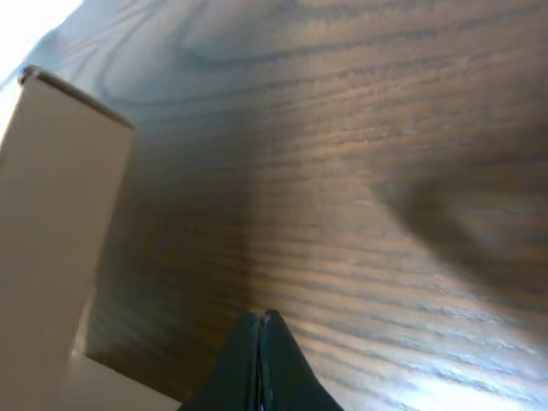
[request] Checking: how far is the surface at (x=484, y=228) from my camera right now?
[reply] Close to 11.4 centimetres.
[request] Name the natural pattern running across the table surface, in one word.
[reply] woodgrain
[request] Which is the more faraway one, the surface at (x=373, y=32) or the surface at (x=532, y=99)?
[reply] The surface at (x=373, y=32) is further.
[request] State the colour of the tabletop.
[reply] dark brown
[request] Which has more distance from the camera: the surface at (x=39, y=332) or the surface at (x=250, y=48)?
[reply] The surface at (x=250, y=48), I'd say.
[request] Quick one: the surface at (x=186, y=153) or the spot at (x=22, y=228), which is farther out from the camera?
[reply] the surface at (x=186, y=153)
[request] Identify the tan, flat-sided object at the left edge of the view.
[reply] a cardboard box
